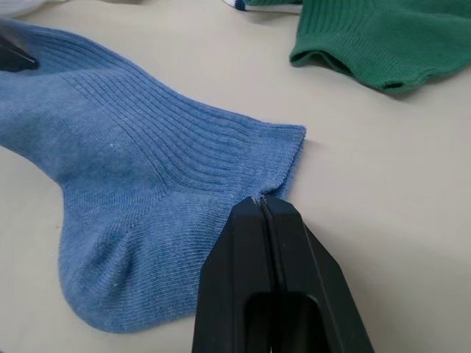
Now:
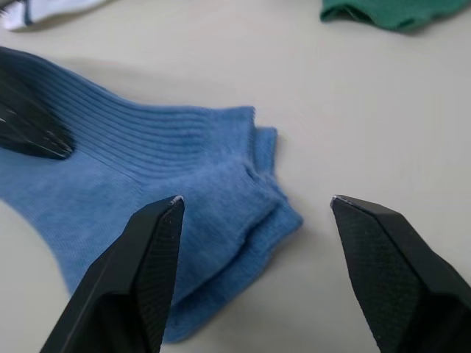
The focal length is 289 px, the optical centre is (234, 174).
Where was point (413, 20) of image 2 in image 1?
[402, 84]
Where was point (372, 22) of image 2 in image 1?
[354, 76]
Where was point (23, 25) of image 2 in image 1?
out of view
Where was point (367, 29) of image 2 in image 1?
[346, 85]
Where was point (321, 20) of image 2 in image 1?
[292, 63]
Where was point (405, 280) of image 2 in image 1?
on the gripper
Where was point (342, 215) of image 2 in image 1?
on the gripper
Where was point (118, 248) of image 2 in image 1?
on the gripper
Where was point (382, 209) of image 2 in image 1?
on the gripper
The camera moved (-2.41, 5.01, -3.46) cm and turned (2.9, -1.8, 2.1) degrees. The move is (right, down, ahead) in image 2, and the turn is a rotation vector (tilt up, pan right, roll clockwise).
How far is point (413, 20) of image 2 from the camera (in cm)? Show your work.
Same point in image 1: (402, 84)
Lens distortion: small
Without the rotation = (402, 84) rotated by (-2.9, 1.8, -2.1) degrees = (409, 92)
Shift in y = 92 - 20 = 72 px
Pixels from centre = 92 - 174 = -82 px
Depth = (focal length * move down - pixels from centre * move ahead) / shift = (289 * 5.01 - (-82) * (-3.46)) / 72 = (1447.89 - 283.72) / 72 = 1164.17 / 72 = 16.2 cm
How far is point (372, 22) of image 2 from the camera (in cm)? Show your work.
Same point in image 1: (354, 76)
Lens distortion: small
Without the rotation = (354, 76) rotated by (-2.9, 1.8, -2.1) degrees = (359, 86)
Shift in y = 86 - 22 = 64 px
Pixels from centre = 86 - 174 = -88 px
Depth = (focal length * move down - pixels from centre * move ahead) / shift = (289 * 5.01 - (-88) * (-3.46)) / 64 = (1447.89 - 304.48) / 64 = 1143.41 / 64 = 17.9 cm
